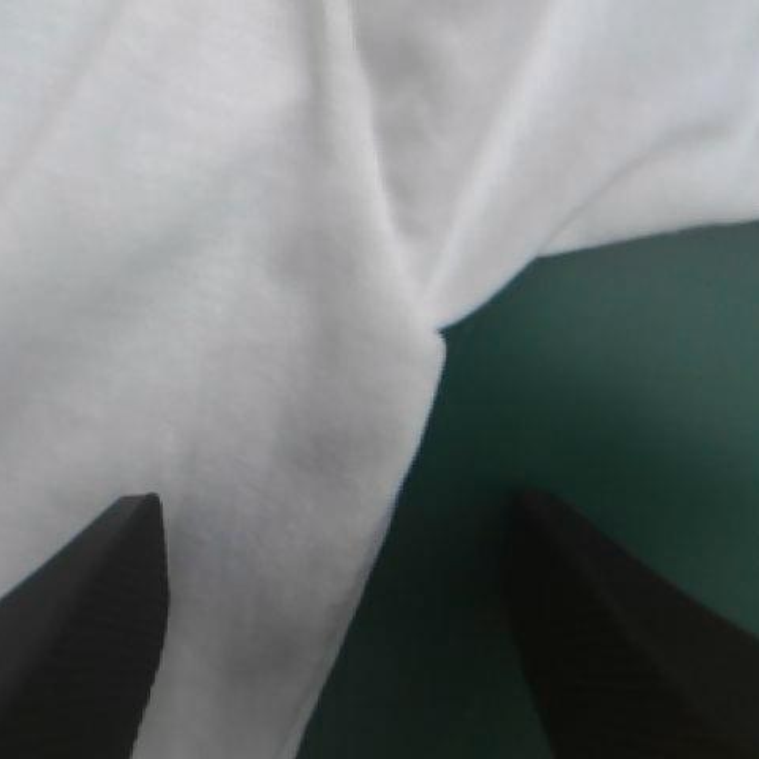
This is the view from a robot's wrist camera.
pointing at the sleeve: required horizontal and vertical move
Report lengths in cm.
3.0 to the right / 6.2 up
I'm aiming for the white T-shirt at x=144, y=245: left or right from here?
left
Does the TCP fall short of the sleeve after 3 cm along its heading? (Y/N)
N
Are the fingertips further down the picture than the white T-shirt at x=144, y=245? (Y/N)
Y
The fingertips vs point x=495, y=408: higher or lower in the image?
lower
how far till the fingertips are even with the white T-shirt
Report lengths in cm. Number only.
1.8
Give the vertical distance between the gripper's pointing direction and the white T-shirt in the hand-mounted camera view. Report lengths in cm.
4.4 up
